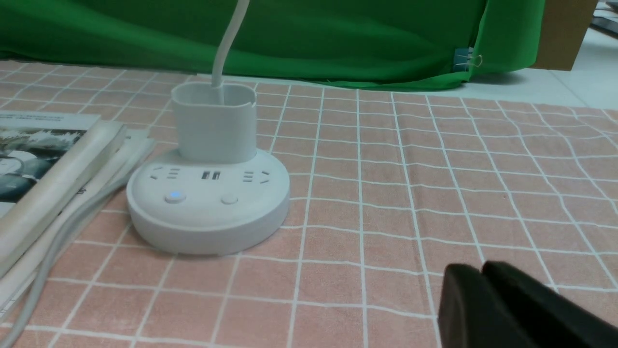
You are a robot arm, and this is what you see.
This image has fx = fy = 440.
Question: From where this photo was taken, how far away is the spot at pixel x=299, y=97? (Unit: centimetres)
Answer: About 56.4 cm.

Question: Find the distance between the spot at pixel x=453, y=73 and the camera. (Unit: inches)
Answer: About 23.8 in.

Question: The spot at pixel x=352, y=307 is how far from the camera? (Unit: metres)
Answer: About 0.300 m.

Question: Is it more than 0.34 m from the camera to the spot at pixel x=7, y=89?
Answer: Yes.

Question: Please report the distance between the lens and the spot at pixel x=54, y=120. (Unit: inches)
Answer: About 16.5 in.

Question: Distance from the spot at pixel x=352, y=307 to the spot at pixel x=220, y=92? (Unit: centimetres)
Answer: About 21.0 cm.

